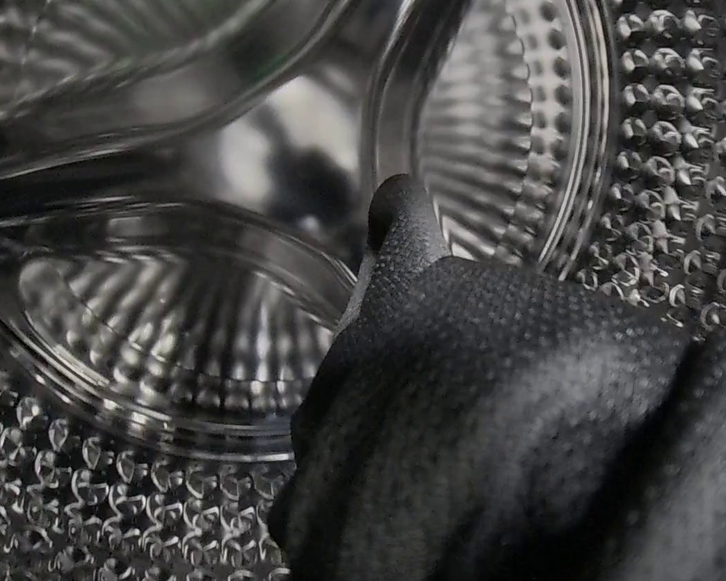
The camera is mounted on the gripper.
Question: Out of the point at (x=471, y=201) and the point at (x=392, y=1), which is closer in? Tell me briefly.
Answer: Going with the point at (x=392, y=1).

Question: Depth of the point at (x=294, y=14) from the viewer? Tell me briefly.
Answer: It's about 155 millimetres away.

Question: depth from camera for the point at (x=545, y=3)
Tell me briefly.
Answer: Estimated at 202 millimetres.

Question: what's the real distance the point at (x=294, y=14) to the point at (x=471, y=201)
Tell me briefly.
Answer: roughly 170 millimetres

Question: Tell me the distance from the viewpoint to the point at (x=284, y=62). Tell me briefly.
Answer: The point at (x=284, y=62) sits about 165 millimetres away.

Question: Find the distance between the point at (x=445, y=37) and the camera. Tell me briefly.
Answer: About 187 millimetres.

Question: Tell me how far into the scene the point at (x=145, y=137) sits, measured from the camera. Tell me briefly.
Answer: Roughly 173 millimetres from the viewpoint.

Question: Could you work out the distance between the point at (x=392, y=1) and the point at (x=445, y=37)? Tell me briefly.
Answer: It's about 42 millimetres.

